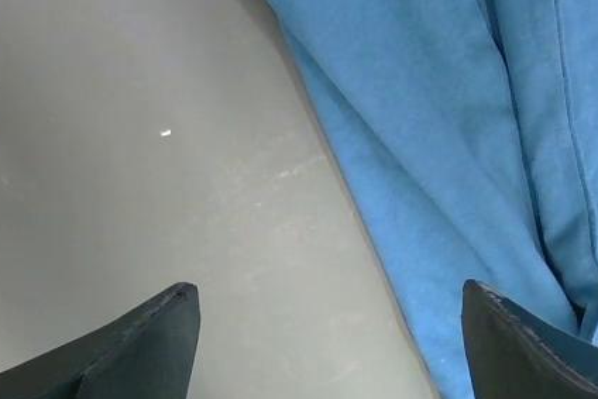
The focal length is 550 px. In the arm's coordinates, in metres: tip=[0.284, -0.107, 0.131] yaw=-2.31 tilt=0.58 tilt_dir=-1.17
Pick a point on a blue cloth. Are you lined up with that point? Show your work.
Blue cloth: pixel (501, 44)
Going straight down, the gripper lands at: (264, 182)
Error right in the picture ≈ 0.115 m
Error up in the picture ≈ 0.059 m
Picture right, in the arm's axes = (cos(yaw), sin(yaw)) = (cos(-2.31), sin(-2.31)) = (-0.674, -0.739)
Picture up, in the arm's axes = (-sin(yaw), cos(yaw)) = (0.739, -0.674)
Move = error right * picture right + error up * picture up = 0.115 * (-0.674, -0.739) + 0.059 * (0.739, -0.674) = (-0.034, -0.125) m
New position = tip + move = (0.284, -0.107) + (-0.034, -0.125) = (0.250, -0.232) m
Distance to move = sqrt((-0.034)^2 + (-0.125)^2) = 0.130 m
Lined up (within 0.02 m)? 0.130 >= 0.02, so no
